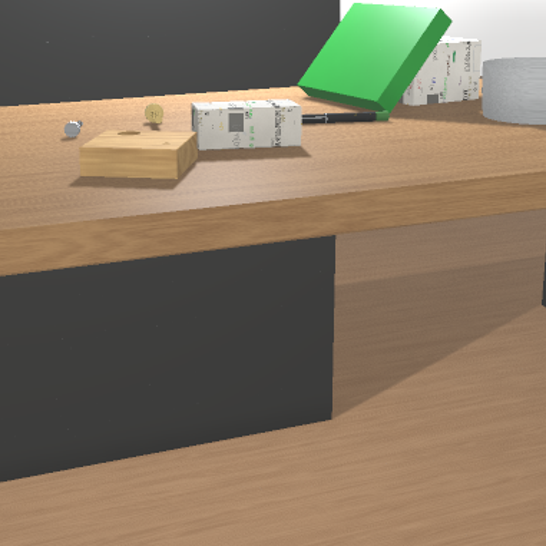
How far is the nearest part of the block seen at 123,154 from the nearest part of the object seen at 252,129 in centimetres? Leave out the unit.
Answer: 3
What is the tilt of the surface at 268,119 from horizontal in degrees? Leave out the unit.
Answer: 90
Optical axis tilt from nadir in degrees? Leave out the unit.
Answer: 72
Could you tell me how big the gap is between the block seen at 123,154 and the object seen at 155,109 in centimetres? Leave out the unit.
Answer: 13
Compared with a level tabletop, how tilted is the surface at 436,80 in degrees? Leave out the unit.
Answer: 90
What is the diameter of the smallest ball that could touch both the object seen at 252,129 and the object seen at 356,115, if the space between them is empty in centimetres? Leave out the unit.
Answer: 6
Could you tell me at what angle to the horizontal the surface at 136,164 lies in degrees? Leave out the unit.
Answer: 90
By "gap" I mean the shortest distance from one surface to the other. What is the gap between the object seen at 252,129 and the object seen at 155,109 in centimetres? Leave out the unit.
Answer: 7
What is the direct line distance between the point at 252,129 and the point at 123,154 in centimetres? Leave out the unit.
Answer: 15
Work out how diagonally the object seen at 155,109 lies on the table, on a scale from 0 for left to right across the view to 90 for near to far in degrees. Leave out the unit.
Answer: 78
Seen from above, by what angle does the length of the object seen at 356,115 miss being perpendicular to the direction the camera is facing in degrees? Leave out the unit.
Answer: 11
